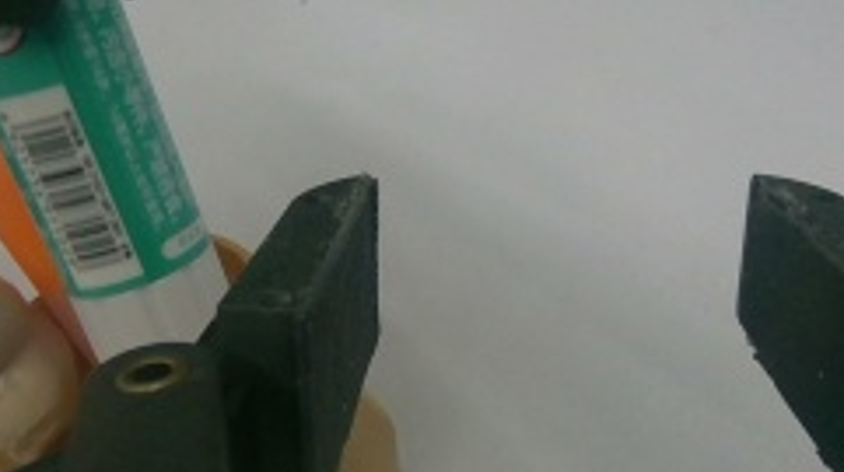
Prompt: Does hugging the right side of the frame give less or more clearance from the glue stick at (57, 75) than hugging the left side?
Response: More

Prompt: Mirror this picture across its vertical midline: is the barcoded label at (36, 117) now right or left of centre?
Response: Right

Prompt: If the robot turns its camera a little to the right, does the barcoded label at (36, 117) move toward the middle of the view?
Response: No

